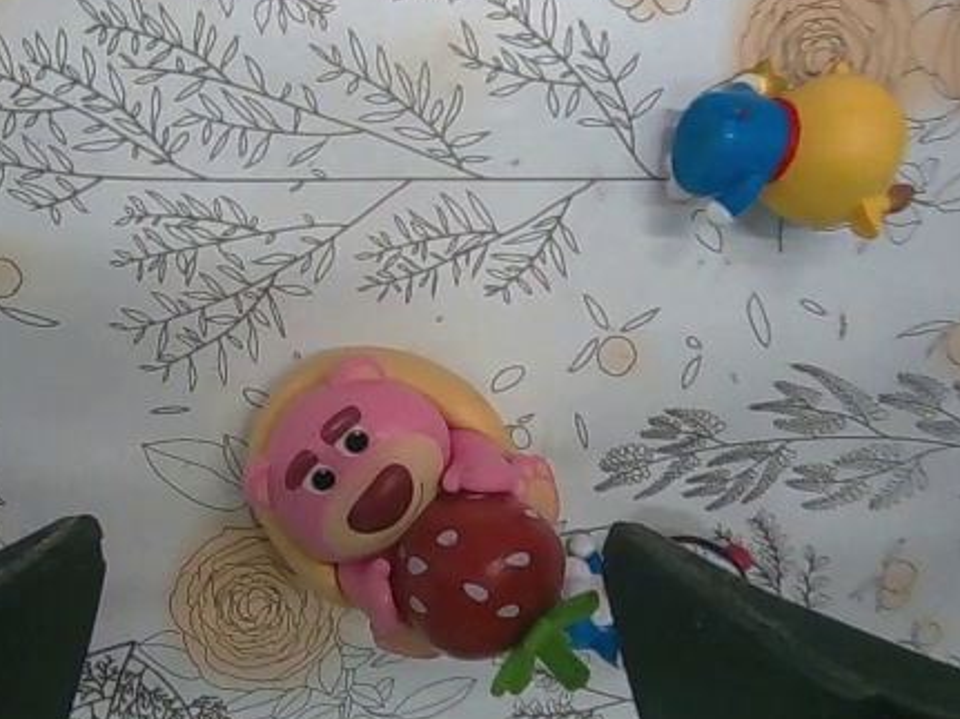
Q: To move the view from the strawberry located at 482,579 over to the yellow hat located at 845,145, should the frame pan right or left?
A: Right
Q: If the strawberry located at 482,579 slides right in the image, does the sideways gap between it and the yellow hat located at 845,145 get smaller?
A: Yes
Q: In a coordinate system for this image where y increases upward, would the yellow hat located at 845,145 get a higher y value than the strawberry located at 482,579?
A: Yes
